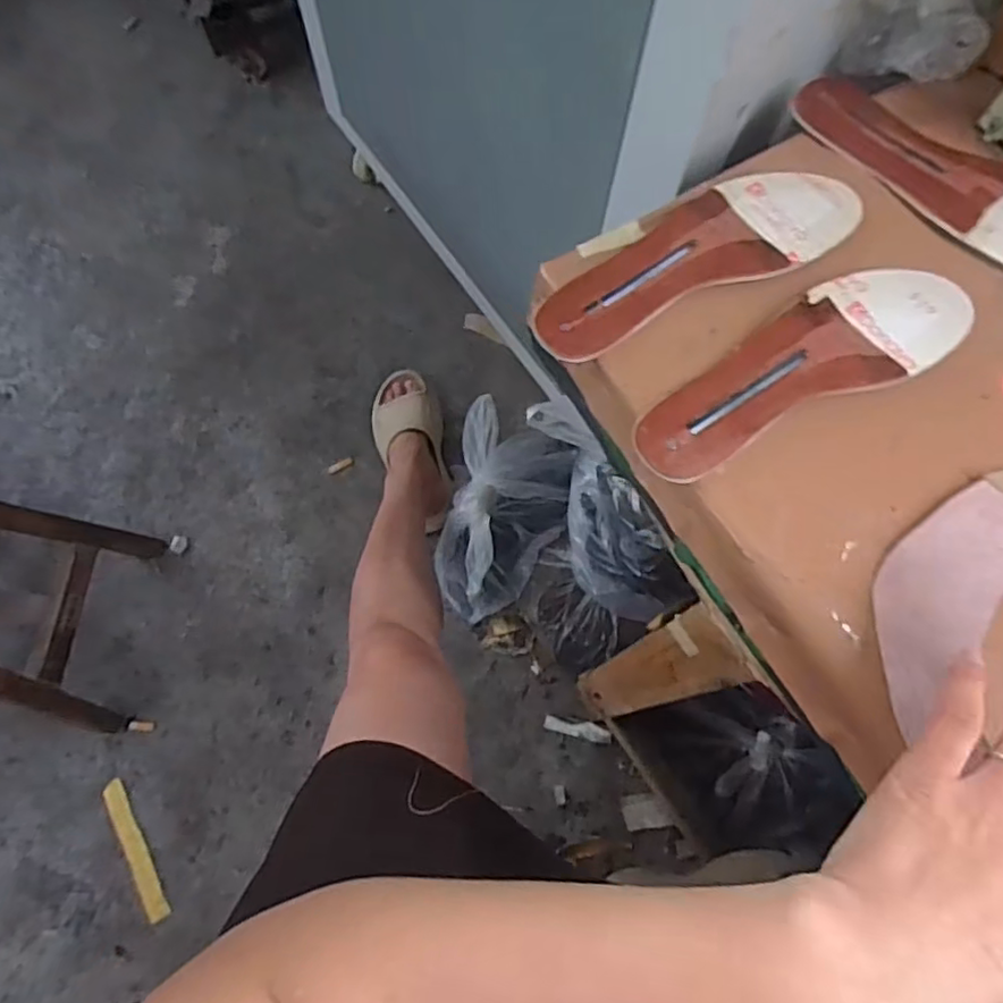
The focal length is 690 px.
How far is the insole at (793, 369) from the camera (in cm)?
41.7
